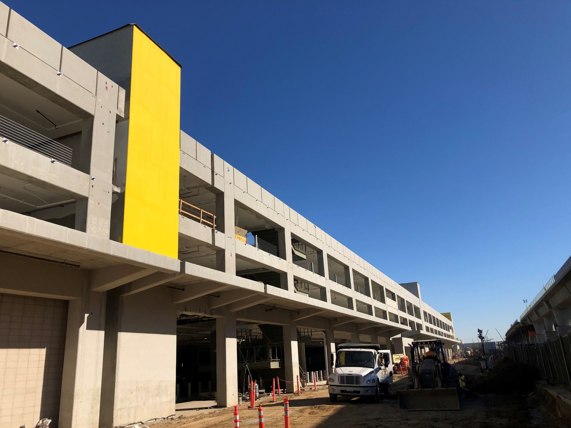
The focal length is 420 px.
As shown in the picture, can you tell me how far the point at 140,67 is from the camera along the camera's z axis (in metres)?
18.5

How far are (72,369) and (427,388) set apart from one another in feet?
48.3

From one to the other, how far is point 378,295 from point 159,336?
40799 millimetres

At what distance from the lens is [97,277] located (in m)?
16.3

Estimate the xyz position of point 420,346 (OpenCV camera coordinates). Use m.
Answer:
(7.66, 7.57, 24.17)

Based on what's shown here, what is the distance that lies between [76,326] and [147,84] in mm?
10492

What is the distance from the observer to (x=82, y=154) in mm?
15758

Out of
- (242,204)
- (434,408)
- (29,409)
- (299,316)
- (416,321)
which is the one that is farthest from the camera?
(416,321)

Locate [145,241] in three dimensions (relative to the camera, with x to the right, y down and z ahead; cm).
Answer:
(-552, 108, 1678)

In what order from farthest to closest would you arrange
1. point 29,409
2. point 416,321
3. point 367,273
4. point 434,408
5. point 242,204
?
point 416,321 → point 367,273 → point 242,204 → point 434,408 → point 29,409

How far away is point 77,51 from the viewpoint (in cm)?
2022

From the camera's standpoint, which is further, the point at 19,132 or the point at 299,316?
the point at 299,316

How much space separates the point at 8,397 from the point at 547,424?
17.3 m

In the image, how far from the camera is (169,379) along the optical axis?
62.6 ft

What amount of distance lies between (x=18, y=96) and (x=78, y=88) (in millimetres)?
1988

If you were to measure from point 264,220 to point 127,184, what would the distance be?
1312 centimetres

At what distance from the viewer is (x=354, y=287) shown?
141 feet

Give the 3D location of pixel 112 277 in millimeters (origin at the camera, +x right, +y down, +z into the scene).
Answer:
(-6476, 2389, 15852)

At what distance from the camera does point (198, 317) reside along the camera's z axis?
1057 inches

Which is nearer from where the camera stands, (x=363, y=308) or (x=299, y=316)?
(x=299, y=316)

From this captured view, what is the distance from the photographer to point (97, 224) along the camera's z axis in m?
15.0

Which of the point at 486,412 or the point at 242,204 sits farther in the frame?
the point at 242,204

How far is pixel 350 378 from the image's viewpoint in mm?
21094
